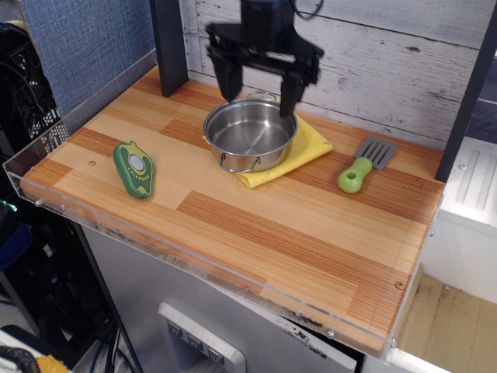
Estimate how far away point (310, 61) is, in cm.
38.5
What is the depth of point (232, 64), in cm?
40.7
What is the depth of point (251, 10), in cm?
35.2
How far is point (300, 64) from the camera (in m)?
0.377
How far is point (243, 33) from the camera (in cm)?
37.1
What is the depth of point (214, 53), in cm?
39.6
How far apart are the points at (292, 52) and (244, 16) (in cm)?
4.6
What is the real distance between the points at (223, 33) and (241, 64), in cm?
3.1
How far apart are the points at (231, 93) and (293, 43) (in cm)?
7.8
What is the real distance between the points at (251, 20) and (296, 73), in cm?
5.4
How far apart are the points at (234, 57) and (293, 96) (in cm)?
6.1
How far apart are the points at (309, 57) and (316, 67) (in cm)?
1.3
